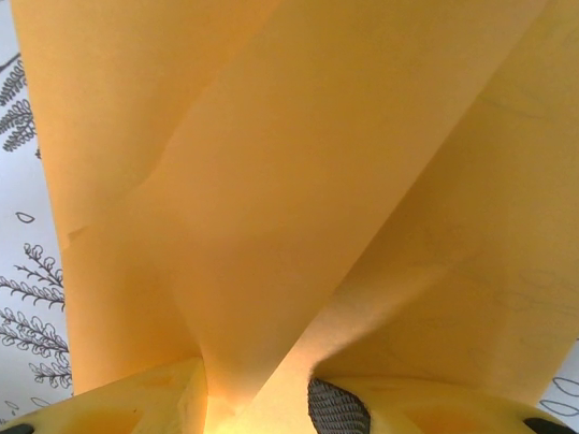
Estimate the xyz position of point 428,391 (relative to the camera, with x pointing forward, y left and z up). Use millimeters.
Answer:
(72, -24, -30)

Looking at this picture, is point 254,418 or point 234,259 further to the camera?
point 254,418

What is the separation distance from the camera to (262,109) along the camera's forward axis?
0.204ft

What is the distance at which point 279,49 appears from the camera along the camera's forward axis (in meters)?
0.058

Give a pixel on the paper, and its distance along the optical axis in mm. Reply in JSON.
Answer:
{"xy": [301, 152], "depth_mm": 64}

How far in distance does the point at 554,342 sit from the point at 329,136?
5.1cm

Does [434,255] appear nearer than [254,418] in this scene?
Yes

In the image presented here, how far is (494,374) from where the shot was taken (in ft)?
0.249

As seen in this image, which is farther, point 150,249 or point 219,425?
point 219,425

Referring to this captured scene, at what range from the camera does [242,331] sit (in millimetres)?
83

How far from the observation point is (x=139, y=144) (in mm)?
70

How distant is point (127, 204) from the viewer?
7.6cm

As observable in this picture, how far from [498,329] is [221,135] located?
5.6cm

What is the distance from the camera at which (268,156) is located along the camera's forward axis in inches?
2.56

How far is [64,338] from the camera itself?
101 mm

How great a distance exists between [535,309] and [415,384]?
0.024m

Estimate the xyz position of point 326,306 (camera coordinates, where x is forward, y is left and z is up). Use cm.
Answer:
(7.6, -0.7, -1.6)
